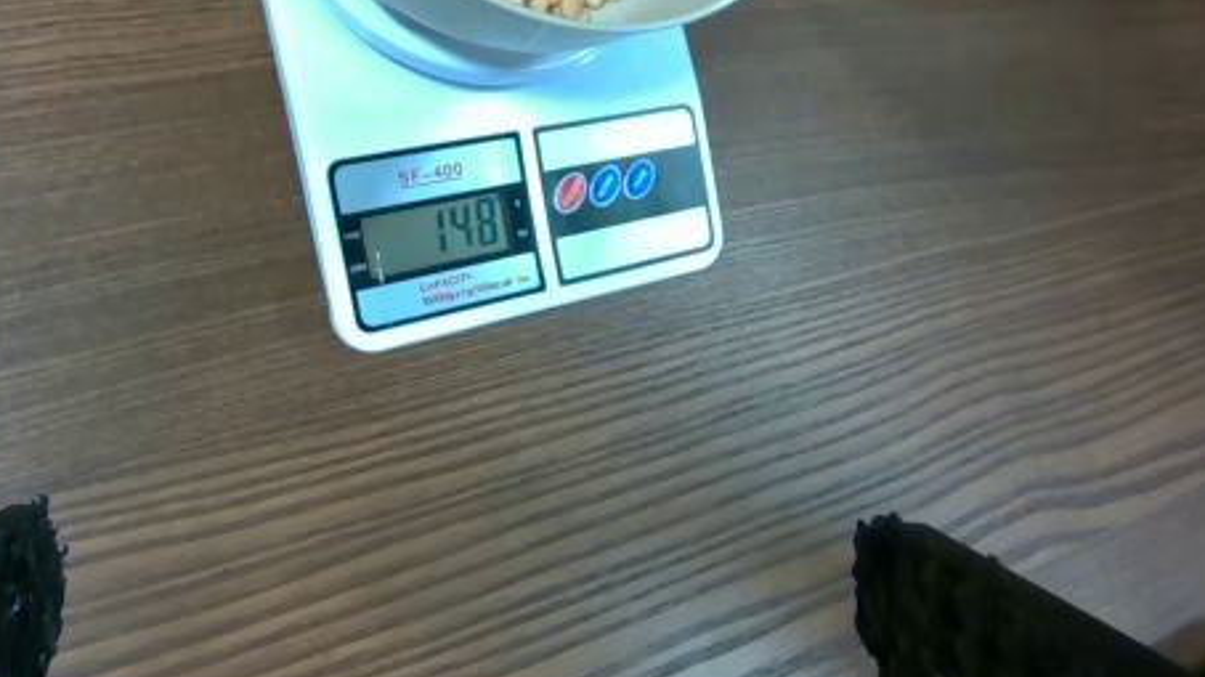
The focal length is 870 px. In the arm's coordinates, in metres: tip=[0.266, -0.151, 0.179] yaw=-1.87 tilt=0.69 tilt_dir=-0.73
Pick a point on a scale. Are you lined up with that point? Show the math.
Scale: at (510, 168)
Spot straight below the gripper: (276, 451)
Error right in the image ~ 0.071 m
Error up in the image ~ 0.094 m
Image right, in the arm's axes = (cos(yaw), sin(yaw)) = (cos(-1.87), sin(-1.87)) = (-0.295, -0.956)
Image up, in the arm's axes = (-sin(yaw), cos(yaw)) = (0.956, -0.295)
Move = error right * image right + error up * image up = 0.071 * (-0.295, -0.956) + 0.094 * (0.956, -0.295) = (0.069, -0.096) m
Goal = tip + move = (0.266, -0.151) + (0.069, -0.096) = (0.335, -0.247) m
Distance to move = sqrt(0.069**2 + (-0.096)**2) = 0.118 m
Lined up (within 0.02 m)? 0.118 >= 0.02, so no
